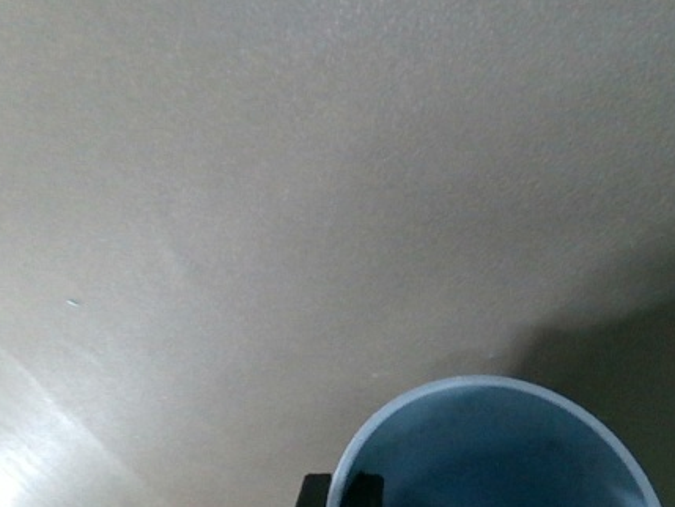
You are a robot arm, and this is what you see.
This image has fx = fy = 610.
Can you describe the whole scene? A light blue, round-rimmed container like a cup is partly in view over a plain greyish surface, with black gripper tips at its rim. A bright glare shines on one part of the surface, and a dark shadow falls on another.
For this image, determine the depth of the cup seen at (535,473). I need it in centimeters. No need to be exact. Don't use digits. Seventeen centimetres.
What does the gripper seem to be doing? It seems to be gripping a cup by its rim.
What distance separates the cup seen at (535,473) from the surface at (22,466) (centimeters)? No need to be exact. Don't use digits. Fifty-eight centimetres.
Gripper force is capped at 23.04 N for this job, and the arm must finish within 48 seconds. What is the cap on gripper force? 23.04 N
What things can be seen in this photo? A blue cup, black gripper tips, a grey surface
